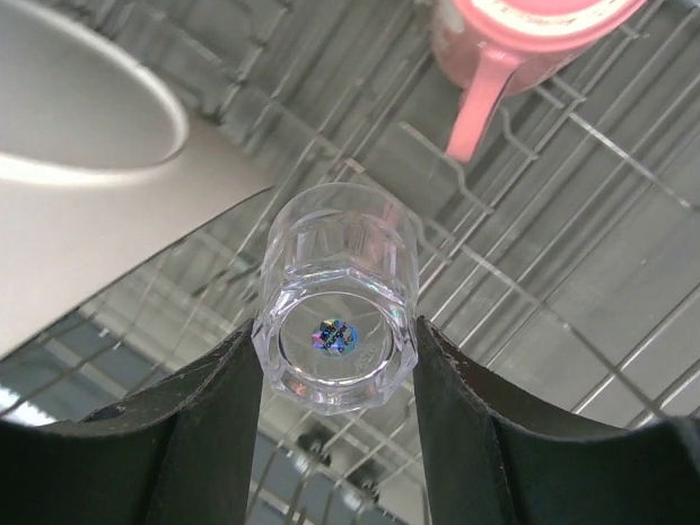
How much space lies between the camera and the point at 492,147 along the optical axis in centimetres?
31.8

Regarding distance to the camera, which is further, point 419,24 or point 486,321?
point 486,321

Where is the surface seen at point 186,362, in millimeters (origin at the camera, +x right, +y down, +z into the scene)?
(-145, 90, 392)

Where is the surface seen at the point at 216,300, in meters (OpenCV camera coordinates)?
(-0.112, 0.032, 0.370)

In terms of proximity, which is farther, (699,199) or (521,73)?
(699,199)

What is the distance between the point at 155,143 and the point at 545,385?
1.086 ft

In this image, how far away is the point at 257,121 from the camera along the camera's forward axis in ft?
1.104

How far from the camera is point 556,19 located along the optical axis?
0.164 meters

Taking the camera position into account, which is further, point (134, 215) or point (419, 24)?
point (419, 24)

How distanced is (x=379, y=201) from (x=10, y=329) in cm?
12.5

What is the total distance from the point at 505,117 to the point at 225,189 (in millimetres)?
201

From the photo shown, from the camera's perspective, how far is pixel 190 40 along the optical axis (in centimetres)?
32.9

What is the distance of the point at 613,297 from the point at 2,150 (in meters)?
0.376

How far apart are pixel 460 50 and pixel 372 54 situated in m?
0.122

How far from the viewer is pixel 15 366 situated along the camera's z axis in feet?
1.359

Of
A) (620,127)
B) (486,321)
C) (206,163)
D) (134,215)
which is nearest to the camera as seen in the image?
(134,215)

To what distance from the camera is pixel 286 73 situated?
32.6cm

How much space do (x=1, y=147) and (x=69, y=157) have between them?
21 mm

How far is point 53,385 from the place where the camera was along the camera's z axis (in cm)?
41.3

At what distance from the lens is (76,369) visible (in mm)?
408

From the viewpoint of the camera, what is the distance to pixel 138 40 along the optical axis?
1.104ft

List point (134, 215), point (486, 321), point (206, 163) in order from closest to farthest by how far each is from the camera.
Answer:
point (134, 215) → point (206, 163) → point (486, 321)

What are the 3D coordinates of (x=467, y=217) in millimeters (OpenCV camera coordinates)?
(89, -34, 336)
